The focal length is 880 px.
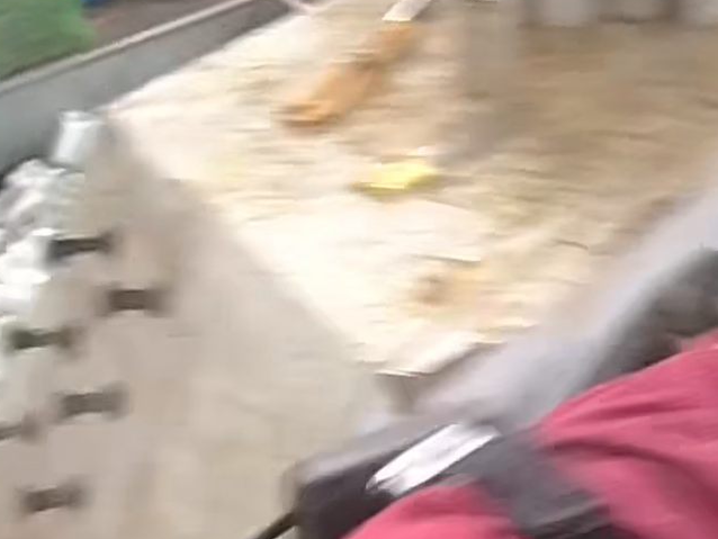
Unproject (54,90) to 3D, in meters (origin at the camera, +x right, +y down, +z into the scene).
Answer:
(-0.668, -0.393, 1.925)

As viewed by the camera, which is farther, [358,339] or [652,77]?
[652,77]

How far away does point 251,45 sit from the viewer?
2.143ft

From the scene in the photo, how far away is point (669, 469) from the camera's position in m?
0.204

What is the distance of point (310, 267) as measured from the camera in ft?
1.579

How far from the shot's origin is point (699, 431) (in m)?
0.214

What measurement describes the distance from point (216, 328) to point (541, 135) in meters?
0.235

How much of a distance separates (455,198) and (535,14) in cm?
19.6

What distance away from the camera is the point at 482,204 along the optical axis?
507mm

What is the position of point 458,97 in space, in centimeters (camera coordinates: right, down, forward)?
(6.7, -11.6, 58.5)

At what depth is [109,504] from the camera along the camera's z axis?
1.943 feet

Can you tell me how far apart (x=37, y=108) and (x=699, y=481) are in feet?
6.278

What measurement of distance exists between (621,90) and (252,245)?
0.272 m

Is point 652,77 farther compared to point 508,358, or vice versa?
point 652,77

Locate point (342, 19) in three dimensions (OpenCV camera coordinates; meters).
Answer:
(-0.013, -0.193, 0.670)

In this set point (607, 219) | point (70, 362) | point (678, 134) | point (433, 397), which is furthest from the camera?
point (70, 362)

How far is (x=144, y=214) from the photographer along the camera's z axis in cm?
57.1

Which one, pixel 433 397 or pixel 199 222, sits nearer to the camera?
pixel 433 397

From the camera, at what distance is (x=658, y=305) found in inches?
22.17

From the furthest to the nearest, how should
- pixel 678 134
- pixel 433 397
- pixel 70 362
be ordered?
pixel 70 362 > pixel 678 134 > pixel 433 397

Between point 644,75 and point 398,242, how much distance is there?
234 mm

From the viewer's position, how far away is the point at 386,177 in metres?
0.535

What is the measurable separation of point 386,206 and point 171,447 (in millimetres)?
197
